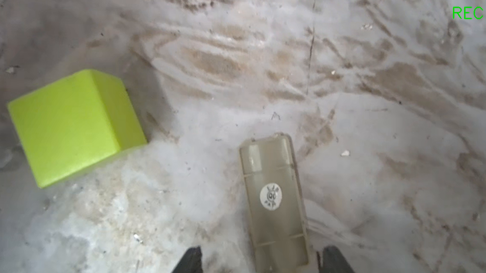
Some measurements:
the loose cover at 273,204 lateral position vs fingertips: right: 0.7 centimetres
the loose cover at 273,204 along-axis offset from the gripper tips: 3.5 centimetres
